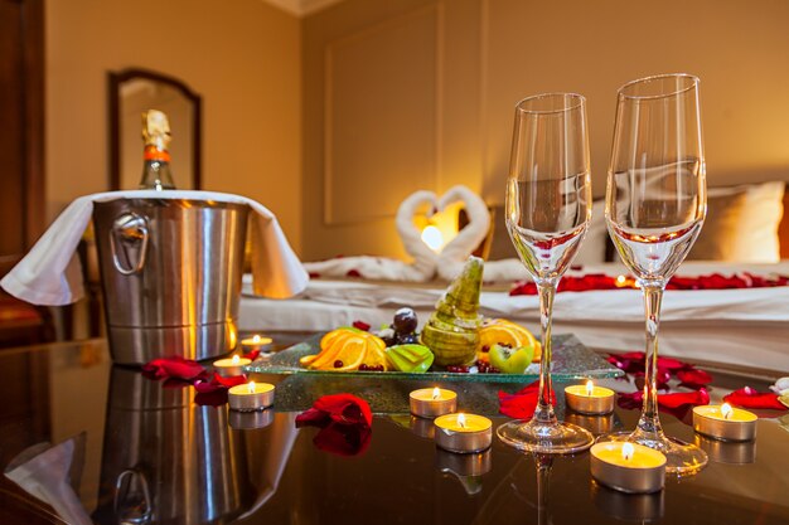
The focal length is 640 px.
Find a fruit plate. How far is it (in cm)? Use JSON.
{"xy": [562, 364], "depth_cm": 61.9}
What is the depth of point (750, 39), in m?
2.180
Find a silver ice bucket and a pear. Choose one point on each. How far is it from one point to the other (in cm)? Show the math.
Silver ice bucket: at (170, 276), depth: about 66.7 cm
Pear: at (456, 319), depth: about 61.3 cm
Offset in the image plane: about 29.4 cm
Depth offset = 66.7 - 61.3 = 5.4 cm
Total distance = sqrt(offset in the image plane^2 + depth offset^2) = sqrt(29.4^2 + 5.4^2) = 29.9 cm
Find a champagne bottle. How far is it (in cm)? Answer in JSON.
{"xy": [156, 152], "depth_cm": 76.7}
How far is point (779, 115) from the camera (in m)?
2.131
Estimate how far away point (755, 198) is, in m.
1.855
